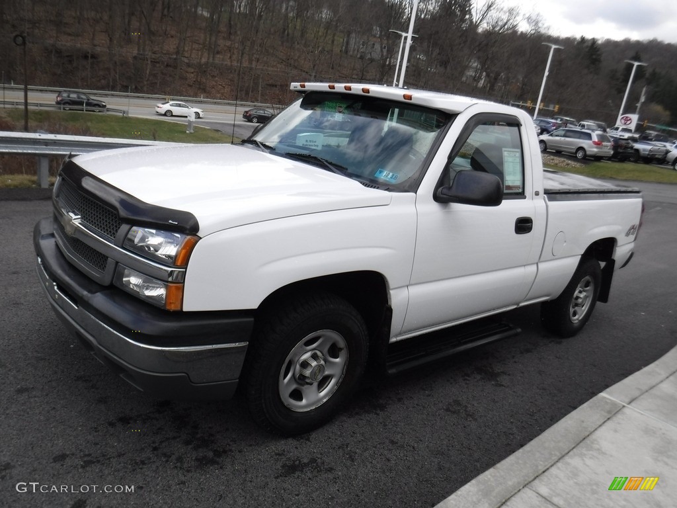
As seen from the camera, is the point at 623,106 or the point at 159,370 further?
the point at 623,106

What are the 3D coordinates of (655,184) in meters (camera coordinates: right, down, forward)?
(13.56, -2.98, 24.05)

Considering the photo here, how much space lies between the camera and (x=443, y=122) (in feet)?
11.9

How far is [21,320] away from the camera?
4125mm

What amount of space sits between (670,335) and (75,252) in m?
5.79

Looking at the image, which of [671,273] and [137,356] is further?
[671,273]

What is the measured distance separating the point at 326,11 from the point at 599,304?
7187 centimetres

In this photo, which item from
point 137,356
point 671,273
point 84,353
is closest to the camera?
point 137,356

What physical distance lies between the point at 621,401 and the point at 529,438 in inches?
35.5

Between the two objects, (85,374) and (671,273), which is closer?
(85,374)

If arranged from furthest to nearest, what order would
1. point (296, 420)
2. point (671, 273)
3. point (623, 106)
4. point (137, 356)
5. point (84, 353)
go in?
point (623, 106) > point (671, 273) > point (84, 353) > point (296, 420) > point (137, 356)

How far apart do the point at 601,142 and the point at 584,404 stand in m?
31.1

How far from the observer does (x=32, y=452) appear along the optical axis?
9.12 feet

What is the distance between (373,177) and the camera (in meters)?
3.47

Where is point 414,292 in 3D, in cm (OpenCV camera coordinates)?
(47, 23, 346)

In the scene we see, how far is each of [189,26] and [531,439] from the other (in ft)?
247

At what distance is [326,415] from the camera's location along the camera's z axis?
3326mm

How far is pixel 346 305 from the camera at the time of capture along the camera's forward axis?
10.3ft

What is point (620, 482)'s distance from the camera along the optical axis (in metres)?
3.15

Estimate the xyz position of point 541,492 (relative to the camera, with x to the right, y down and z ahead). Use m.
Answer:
(1.06, 1.25, 2.94)

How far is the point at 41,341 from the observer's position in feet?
12.7

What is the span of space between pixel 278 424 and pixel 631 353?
3.84m

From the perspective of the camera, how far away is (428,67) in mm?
42500
